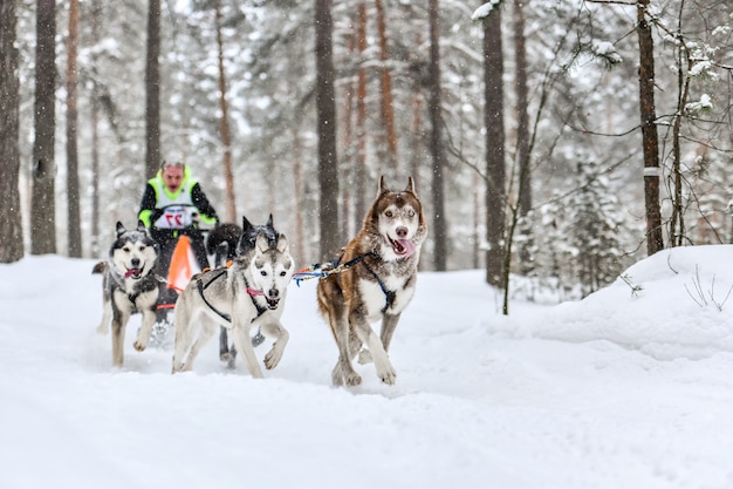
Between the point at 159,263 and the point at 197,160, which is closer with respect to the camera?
the point at 159,263

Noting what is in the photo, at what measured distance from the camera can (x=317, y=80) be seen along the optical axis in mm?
11734

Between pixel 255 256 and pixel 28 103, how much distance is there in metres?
20.1

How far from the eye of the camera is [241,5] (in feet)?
58.4

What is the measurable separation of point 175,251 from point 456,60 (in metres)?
15.0

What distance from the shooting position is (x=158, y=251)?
6.75 m

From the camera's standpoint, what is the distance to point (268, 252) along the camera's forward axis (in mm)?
5121

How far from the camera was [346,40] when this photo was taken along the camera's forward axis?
20266 mm

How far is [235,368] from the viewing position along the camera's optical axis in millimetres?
6762

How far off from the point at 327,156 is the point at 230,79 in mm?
11739

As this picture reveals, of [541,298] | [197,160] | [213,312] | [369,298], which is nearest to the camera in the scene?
[369,298]

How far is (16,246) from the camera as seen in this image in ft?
33.6

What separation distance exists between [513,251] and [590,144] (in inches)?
324

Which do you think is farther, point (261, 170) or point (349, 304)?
point (261, 170)

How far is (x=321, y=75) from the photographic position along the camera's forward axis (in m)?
11.7

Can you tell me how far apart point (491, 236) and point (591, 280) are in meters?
2.20

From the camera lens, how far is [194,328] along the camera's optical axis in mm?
6105

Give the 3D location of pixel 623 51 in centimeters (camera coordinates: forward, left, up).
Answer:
(1501, -690, 519)

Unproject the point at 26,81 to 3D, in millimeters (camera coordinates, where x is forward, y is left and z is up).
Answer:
(18078, 10998, 5262)

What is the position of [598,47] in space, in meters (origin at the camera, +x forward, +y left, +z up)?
(6.42, -2.67, 2.26)

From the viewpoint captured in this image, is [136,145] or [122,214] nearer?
[136,145]

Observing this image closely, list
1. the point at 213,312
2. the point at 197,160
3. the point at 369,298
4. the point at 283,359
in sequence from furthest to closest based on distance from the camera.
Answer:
the point at 197,160
the point at 283,359
the point at 213,312
the point at 369,298

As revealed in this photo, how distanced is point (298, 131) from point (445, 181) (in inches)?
282
